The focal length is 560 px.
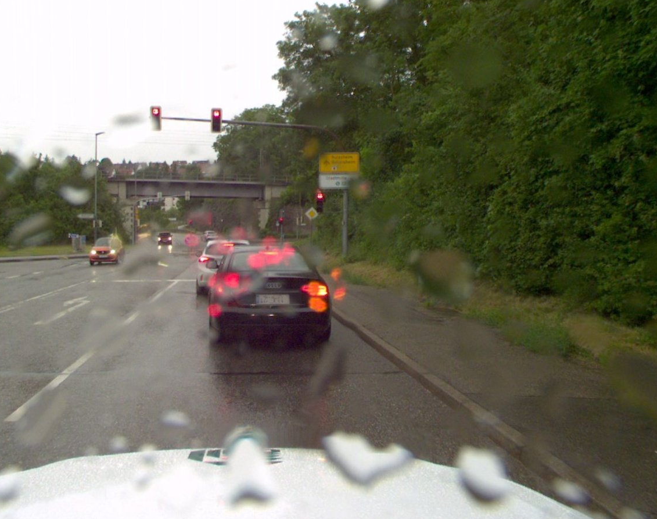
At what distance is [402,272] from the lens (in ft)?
54.6

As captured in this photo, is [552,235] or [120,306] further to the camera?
[120,306]

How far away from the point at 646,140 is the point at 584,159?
1261mm

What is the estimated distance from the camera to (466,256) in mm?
13252

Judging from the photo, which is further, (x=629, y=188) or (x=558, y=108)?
(x=558, y=108)

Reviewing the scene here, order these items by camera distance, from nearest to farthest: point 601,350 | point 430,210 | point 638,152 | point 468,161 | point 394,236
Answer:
point 601,350 < point 638,152 < point 468,161 < point 430,210 < point 394,236

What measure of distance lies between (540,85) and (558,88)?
1506 mm

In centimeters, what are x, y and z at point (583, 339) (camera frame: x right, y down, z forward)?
(312, 98, 797)

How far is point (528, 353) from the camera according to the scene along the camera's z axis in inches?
300

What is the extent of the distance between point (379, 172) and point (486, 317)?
17067 millimetres

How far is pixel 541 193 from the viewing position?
9.79m

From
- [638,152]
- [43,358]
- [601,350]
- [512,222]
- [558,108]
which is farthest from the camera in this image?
[512,222]

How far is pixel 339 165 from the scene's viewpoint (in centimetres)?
2342

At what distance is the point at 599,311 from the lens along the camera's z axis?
29.7ft

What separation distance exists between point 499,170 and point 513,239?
5.35ft

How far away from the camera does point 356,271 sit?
67.1 ft

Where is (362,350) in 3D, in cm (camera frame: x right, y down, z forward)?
(35, 115, 754)

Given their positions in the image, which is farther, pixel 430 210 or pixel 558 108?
pixel 430 210

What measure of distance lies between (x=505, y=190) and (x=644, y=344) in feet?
15.7

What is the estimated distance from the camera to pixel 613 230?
27.2ft

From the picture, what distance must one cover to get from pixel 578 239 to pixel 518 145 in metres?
1.98

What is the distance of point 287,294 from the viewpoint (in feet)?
24.8

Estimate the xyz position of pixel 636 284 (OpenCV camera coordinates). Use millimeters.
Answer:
(3647, 279, 7771)
